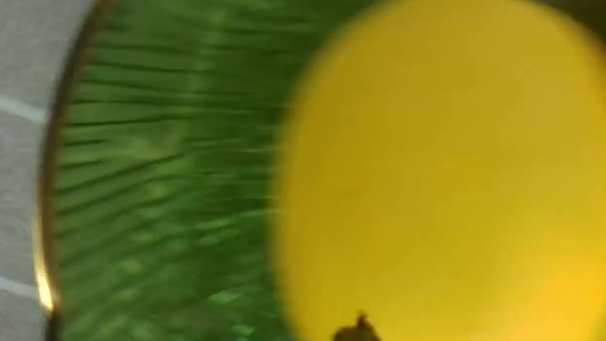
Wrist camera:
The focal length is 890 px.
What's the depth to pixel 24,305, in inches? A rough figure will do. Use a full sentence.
The depth of pixel 24,305 is 8 in.

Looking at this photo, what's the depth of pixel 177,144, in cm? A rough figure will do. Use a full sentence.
The range from the camera to pixel 177,144 is 20 cm.

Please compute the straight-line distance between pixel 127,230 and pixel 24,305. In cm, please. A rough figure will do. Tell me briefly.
Straight-line distance, pixel 127,230 to pixel 24,305: 4 cm.

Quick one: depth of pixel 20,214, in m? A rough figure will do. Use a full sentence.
Looking through the camera, pixel 20,214 is about 0.21 m away.

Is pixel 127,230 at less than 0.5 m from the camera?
yes

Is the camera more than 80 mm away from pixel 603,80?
yes

